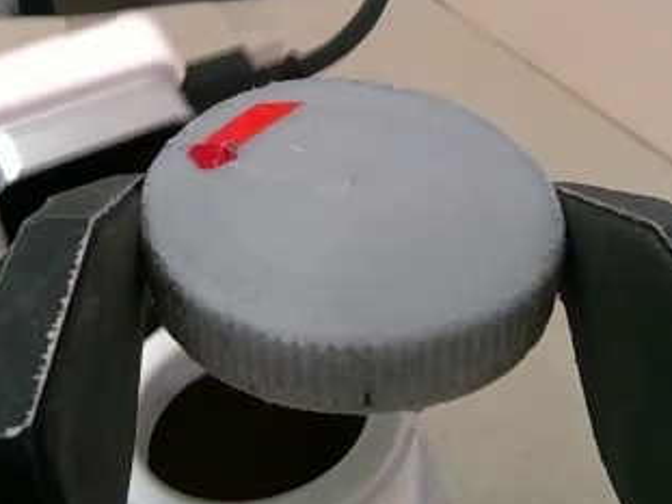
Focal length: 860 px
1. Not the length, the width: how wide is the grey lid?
44 millimeters
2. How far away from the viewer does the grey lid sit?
89 millimeters
